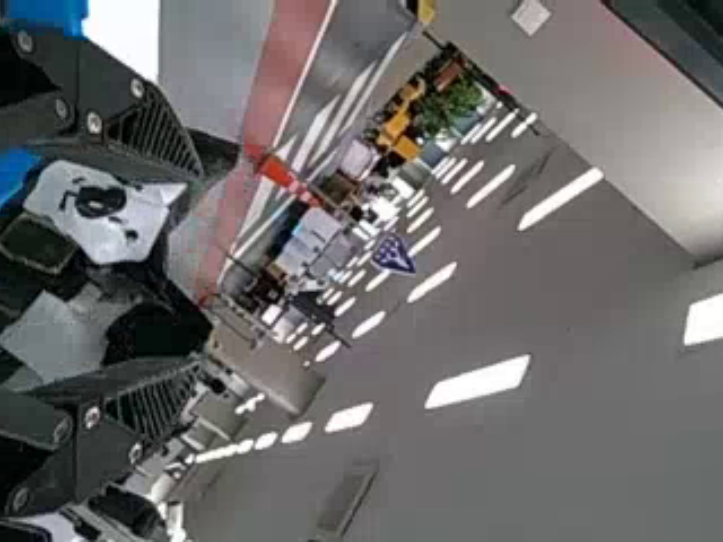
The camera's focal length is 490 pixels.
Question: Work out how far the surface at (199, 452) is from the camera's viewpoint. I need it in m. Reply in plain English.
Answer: Seen from the camera, the surface at (199, 452) lies at a depth of 9.636 metres.

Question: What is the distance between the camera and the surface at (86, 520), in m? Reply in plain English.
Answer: The surface at (86, 520) is at a depth of 2.253 metres.

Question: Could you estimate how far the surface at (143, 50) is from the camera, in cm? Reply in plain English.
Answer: In this image, the depth of the surface at (143, 50) is roughly 68.8 centimetres.

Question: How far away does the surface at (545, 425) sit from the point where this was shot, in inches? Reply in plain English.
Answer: From the viewpoint of this photo, the surface at (545, 425) is 105.7 inches away.

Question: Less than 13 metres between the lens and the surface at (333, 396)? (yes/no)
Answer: yes

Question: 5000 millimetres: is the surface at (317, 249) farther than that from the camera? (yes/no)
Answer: yes

